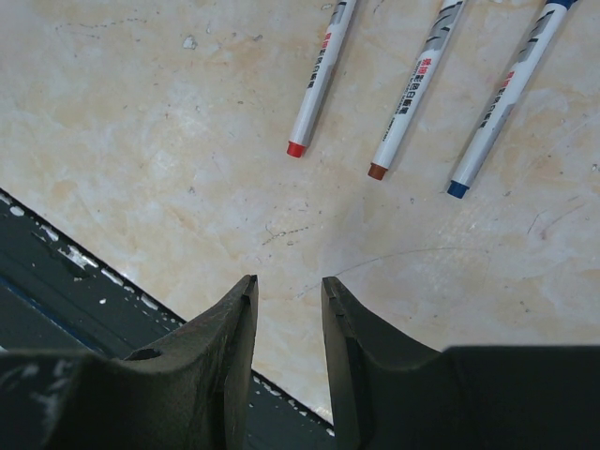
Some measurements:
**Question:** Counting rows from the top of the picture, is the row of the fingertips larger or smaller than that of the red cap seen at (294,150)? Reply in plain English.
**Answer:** The row number is larger for the fingertips.

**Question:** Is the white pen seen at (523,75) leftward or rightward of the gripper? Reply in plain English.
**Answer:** With respect to the fingers, the white pen seen at (523,75) is located on the right.

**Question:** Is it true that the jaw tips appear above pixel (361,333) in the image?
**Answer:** Yes.

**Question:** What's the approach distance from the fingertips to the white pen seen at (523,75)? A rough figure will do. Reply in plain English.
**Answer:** Counting only the direction the gripper points, the white pen seen at (523,75) is ahead of the jaw tips by 9cm.

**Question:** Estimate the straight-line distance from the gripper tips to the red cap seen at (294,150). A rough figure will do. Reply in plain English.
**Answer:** Straight-line range from the fingertips to the red cap seen at (294,150): 9cm.

